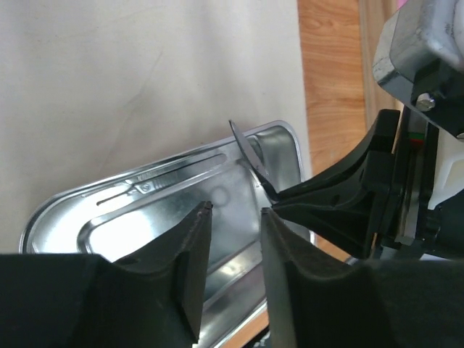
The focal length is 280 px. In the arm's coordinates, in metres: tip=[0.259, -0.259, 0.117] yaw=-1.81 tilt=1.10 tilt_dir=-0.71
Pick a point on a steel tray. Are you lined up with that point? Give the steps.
Steel tray: pixel (167, 174)
Where the gripper would land if lowered straight down: (149, 201)
Error right in the image: about 0.014 m
Error up in the image: about 0.023 m
Image right, in the arm's axes = (cos(yaw), sin(yaw)) = (cos(-1.81), sin(-1.81)) = (-0.237, -0.972)
Image up, in the arm's axes = (-sin(yaw), cos(yaw)) = (0.972, -0.237)
Move = error right * image right + error up * image up = 0.014 * (-0.237, -0.972) + 0.023 * (0.972, -0.237) = (0.019, -0.019) m
Goal = tip + move = (0.259, -0.259) + (0.019, -0.019) = (0.278, -0.278) m
Distance to move = sqrt(0.019^2 + (-0.019)^2) = 0.027 m
Lined up (within 0.02 m)? 0.027 >= 0.02, so no
